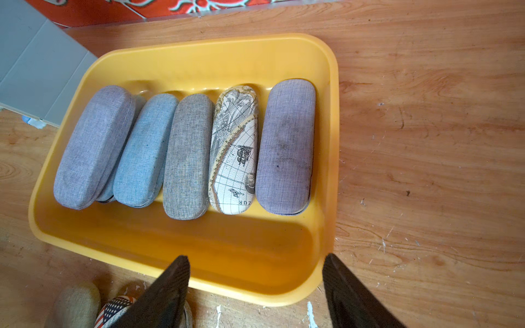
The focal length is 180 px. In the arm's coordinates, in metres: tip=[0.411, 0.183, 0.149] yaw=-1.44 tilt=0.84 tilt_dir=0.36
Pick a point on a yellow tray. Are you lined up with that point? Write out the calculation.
Yellow tray: pixel (256, 254)
Going straight down, the gripper lands at: (285, 247)
Offset right in the image ~ -0.034 m
Offset up in the image ~ -0.008 m
Image right, in the arm's axes = (cos(yaw), sin(yaw)) = (cos(-1.44), sin(-1.44)) = (0.130, -0.991)
Image up, in the arm's axes = (-sin(yaw), cos(yaw)) = (0.991, 0.130)
Move = offset right * image right + offset up * image up = -0.034 * (0.130, -0.991) + (-0.008) * (0.991, 0.130) = (-0.012, 0.033) m
New position = tip + move = (0.411, 0.183) + (-0.012, 0.033) = (0.399, 0.216) m
Distance to move = sqrt((-0.012)**2 + 0.033**2) = 0.035 m
Lined up (within 0.02 m)? 0.035 >= 0.02, so no
